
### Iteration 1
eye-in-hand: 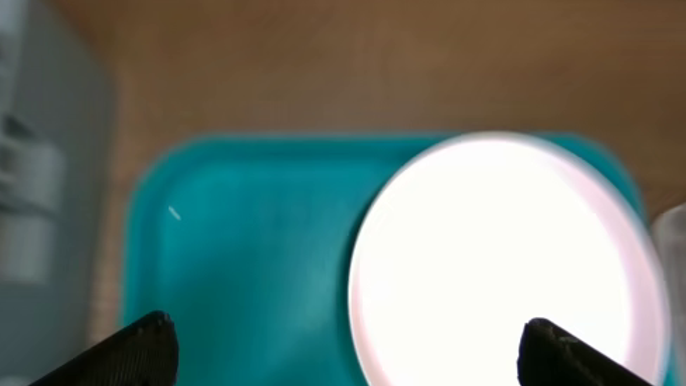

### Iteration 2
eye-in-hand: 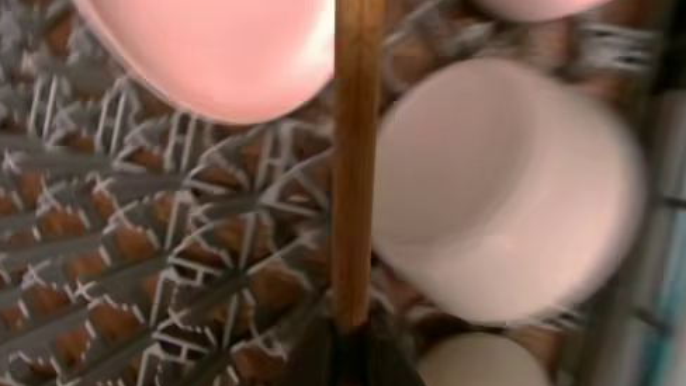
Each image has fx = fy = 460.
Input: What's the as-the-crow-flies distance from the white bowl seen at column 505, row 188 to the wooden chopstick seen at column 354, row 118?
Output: about 101 mm
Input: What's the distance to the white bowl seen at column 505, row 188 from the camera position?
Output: about 156 mm
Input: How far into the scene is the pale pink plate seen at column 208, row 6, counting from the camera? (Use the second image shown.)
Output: about 188 mm
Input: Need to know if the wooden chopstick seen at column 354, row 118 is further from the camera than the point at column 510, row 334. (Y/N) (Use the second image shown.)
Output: N
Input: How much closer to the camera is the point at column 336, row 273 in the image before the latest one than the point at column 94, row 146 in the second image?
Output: 41 mm
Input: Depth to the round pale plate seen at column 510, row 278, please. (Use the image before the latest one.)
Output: about 270 mm
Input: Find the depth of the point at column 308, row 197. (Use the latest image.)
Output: about 281 mm
